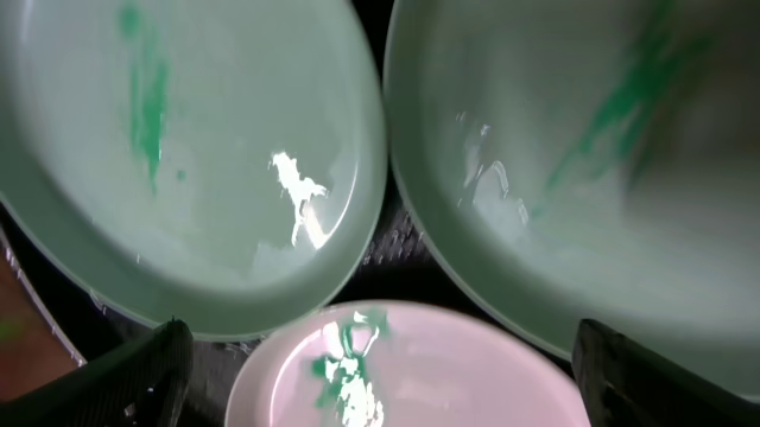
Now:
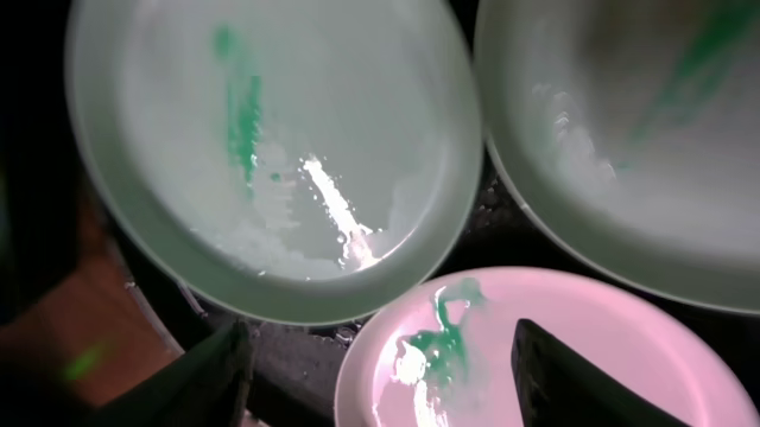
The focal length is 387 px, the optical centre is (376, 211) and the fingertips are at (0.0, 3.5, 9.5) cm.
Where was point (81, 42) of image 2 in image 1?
out of view
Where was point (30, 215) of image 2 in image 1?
out of view
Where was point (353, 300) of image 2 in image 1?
[253, 315]
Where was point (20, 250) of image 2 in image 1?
out of view
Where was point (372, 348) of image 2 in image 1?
[272, 363]
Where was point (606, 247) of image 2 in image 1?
[512, 294]
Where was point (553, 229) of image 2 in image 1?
[458, 269]
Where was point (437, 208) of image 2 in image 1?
[344, 230]
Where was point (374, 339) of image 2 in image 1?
[274, 355]
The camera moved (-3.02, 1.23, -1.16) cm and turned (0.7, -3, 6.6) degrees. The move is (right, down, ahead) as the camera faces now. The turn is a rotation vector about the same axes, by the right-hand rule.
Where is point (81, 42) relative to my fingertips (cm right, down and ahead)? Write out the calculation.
In image 1: out of view, so can't triangulate
Depth ≈ 16.3 cm
Right of the camera ≈ -12.6 cm
Down from the camera ≈ -7.3 cm
From the fingertips = (right, down, depth) − fingertips = (-12.6, -7.3, 16.3) − (0.0, 3.5, 9.5) = (-12.6, -10.8, 6.8) cm
If I closed now, would that point be between the fingertips? no
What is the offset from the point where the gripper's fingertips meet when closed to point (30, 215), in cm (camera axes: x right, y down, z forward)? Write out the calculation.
In image 1: out of view, so can't triangulate
Depth ≈ 20.3 cm
Right of the camera ≈ -18.4 cm
Down from the camera ≈ 0.2 cm
From the fingertips = (right, down, depth) − fingertips = (-18.4, 0.2, 20.3) − (0.0, 3.5, 9.5) = (-18.4, -3.3, 10.8) cm
If I closed now, would that point be between the fingertips? no
